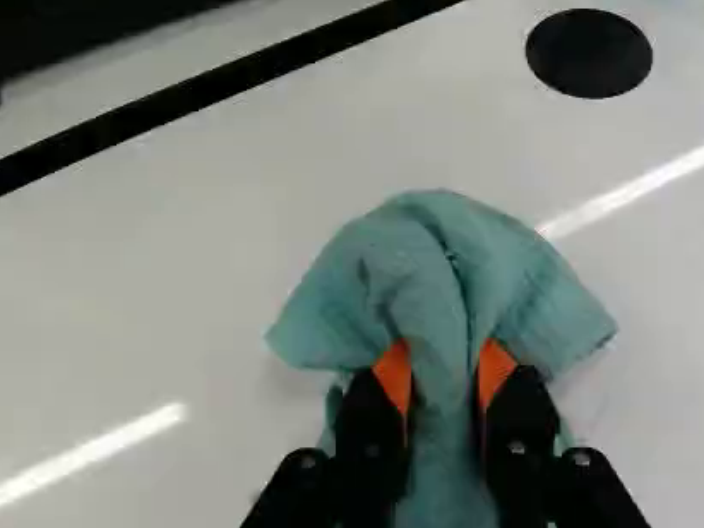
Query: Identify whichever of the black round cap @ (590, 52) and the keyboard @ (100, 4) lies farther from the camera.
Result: keyboard
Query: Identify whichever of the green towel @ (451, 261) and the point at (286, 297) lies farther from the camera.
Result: point at (286, 297)
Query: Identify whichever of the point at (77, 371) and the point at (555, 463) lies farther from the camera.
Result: point at (77, 371)
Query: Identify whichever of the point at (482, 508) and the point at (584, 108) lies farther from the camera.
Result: point at (584, 108)
